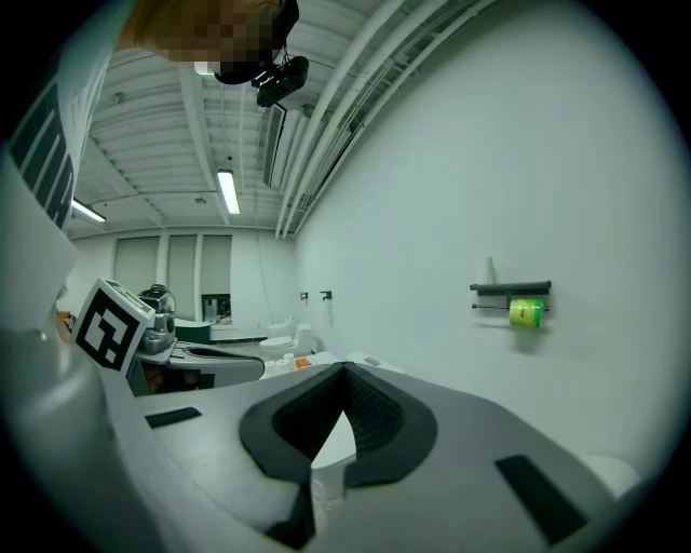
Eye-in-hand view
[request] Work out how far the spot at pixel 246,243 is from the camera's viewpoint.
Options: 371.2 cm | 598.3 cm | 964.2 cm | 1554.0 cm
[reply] 371.2 cm
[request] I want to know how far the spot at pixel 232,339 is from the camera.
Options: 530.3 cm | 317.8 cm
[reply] 317.8 cm
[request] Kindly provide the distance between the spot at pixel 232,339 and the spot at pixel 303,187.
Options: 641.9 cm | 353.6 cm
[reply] 353.6 cm
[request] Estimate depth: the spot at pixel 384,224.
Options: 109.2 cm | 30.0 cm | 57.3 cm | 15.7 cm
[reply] 109.2 cm
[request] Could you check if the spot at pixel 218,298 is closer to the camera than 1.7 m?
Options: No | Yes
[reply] No
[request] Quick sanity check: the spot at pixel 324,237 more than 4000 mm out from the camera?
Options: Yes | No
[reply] No
